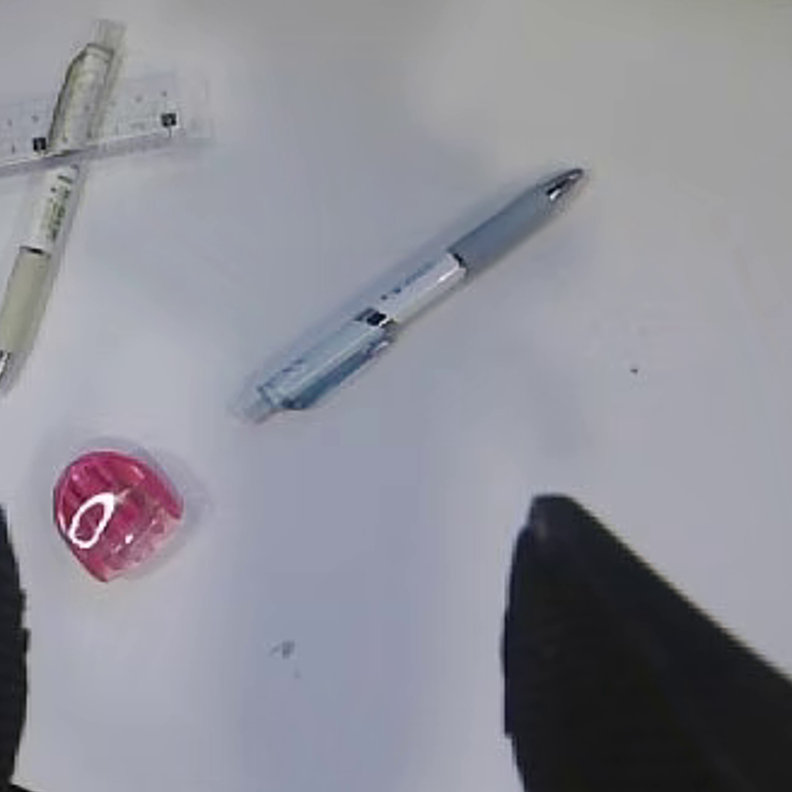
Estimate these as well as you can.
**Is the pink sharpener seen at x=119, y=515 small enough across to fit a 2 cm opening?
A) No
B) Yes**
A) No

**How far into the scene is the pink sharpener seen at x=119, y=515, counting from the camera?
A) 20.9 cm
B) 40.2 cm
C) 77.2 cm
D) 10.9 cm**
B) 40.2 cm

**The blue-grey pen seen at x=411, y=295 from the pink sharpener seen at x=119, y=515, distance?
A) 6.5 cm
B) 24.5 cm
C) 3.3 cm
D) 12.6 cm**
D) 12.6 cm

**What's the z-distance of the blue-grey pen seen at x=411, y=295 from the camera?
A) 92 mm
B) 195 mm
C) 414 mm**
C) 414 mm

